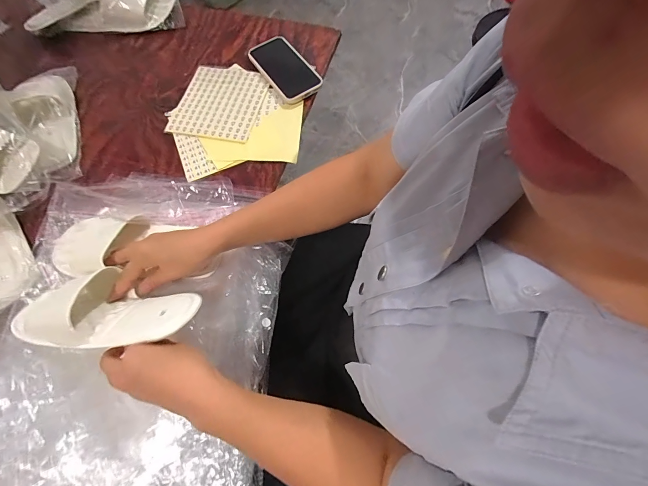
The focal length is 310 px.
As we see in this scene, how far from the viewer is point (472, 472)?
160mm

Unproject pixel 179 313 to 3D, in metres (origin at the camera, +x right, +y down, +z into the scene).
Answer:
(-0.164, 0.080, 0.353)

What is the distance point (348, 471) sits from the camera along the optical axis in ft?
0.965

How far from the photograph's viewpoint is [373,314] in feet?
0.924

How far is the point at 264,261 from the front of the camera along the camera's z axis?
460 millimetres

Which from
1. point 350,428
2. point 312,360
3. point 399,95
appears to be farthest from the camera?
point 399,95

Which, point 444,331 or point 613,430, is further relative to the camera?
point 444,331

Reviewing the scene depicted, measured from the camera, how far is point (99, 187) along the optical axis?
1.703 ft

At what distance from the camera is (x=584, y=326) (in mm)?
121

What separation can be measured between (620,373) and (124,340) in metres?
0.400

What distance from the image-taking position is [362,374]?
0.275 meters

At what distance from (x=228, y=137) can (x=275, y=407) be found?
1.464ft

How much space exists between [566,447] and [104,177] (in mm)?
662

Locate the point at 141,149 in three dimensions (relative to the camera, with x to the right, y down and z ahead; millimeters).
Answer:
(-331, -170, 563)

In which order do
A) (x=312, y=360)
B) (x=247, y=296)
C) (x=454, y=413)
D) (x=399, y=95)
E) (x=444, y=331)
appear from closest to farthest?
(x=454, y=413), (x=444, y=331), (x=247, y=296), (x=312, y=360), (x=399, y=95)

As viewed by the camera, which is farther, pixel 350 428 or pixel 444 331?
pixel 350 428

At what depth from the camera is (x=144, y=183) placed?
523 mm

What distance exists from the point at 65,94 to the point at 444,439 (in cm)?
80.2

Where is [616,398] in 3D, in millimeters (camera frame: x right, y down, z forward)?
(111, 59, 117)

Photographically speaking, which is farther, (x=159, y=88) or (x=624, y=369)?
(x=159, y=88)

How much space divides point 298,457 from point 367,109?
56.35 inches

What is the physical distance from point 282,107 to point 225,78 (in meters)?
0.148

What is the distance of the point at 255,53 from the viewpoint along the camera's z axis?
64.3 centimetres
